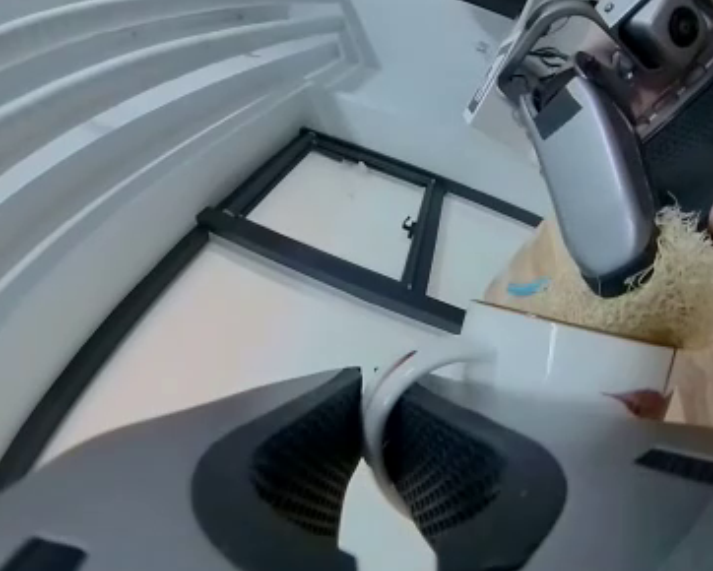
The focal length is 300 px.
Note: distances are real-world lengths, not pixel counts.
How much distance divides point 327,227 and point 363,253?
0.194 metres

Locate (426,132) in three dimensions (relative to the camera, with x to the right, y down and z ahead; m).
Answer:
(0.351, -0.753, 1.327)

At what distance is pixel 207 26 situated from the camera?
1078 mm

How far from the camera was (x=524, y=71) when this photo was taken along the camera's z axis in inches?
4.31

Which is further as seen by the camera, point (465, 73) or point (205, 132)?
point (465, 73)

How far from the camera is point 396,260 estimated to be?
119.6 cm

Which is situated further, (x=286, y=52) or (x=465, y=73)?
(x=465, y=73)

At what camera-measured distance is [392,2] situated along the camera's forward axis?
151.5cm

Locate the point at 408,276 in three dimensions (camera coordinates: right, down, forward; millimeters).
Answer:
(195, -30, 1109)

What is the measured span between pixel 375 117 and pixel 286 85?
0.520 meters

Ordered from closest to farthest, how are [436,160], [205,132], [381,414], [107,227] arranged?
1. [381,414]
2. [107,227]
3. [205,132]
4. [436,160]

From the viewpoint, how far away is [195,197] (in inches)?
40.12

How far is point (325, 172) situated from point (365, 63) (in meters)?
1.193

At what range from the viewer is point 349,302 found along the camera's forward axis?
1.099m

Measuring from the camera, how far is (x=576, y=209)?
0.071 meters

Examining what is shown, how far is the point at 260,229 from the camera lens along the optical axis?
1111mm

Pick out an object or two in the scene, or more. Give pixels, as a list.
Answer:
- cup (585, 351)

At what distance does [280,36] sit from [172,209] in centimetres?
117.1
